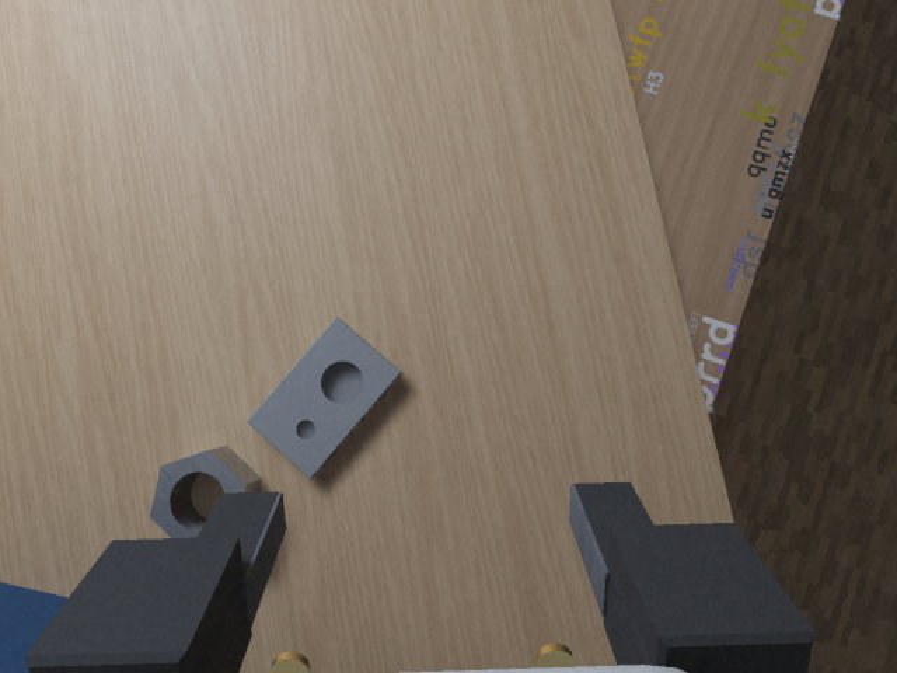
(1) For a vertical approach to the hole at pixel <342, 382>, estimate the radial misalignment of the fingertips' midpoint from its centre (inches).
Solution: 2.4
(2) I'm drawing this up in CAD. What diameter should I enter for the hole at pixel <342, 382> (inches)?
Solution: 0.8
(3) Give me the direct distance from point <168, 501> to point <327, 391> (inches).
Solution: 3.2
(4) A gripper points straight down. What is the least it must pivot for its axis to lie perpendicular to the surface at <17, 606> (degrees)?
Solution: 90
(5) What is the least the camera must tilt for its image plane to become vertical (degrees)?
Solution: 84
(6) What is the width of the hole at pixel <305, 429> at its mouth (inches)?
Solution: 0.3
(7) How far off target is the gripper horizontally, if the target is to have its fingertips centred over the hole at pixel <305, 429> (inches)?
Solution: 2.7
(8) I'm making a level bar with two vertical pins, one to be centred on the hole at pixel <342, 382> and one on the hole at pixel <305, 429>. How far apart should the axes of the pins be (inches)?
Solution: 1.0
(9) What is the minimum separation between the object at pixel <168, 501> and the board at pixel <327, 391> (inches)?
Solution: 0.6
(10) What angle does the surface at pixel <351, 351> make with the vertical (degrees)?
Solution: 90
